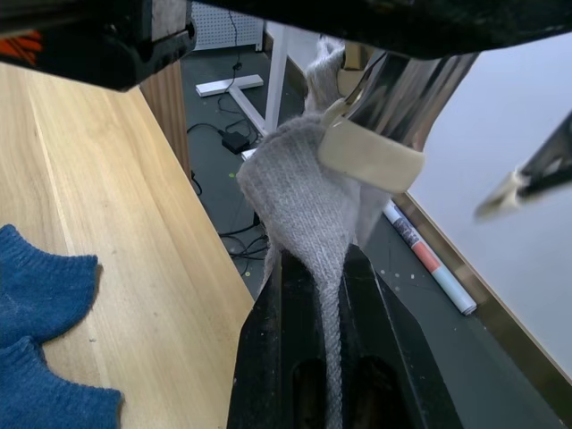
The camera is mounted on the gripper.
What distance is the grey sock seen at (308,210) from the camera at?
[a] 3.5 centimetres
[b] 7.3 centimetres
[b]
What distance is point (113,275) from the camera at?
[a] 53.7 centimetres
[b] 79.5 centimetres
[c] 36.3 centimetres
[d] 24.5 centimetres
[d]
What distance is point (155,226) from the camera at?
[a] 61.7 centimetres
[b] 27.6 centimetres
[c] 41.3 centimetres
[b]
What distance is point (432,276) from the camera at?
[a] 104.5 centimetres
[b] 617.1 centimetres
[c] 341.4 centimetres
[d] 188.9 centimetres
[a]
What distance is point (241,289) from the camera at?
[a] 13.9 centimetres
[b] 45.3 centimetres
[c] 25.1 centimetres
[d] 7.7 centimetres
[c]
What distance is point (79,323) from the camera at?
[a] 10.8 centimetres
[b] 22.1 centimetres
[b]
